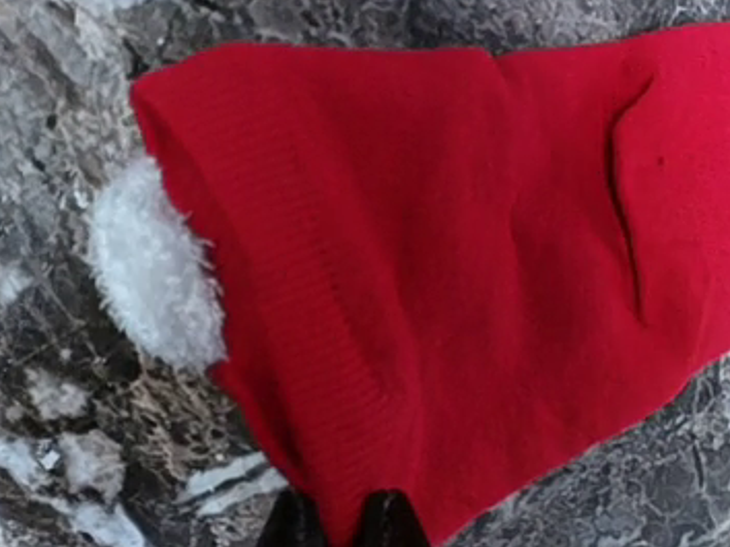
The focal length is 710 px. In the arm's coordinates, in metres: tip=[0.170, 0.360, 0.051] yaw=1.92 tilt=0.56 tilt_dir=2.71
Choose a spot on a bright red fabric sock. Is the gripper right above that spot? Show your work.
Bright red fabric sock: pixel (479, 256)
Where the gripper would land: (299, 439)
Error right in the picture ≈ 0.038 m
Error up in the picture ≈ 0.018 m
Picture right, in the arm's axes = (cos(yaw), sin(yaw)) = (cos(1.92), sin(1.92)) = (-0.342, 0.940)
Picture up, in the arm's axes = (-sin(yaw), cos(yaw)) = (-0.940, -0.342)
Move = error right × picture right + error up × picture up = 0.038 × (-0.342, 0.940) + 0.018 × (-0.940, -0.342) = (-0.030, 0.030) m
Target = tip + move = (0.170, 0.360) + (-0.030, 0.030) = (0.140, 0.390) m
Distance to move = √((-0.030)² + 0.030²) = 0.042 m
Lined up (within 0.02 m)? 0.042 ≥ 0.02, so no
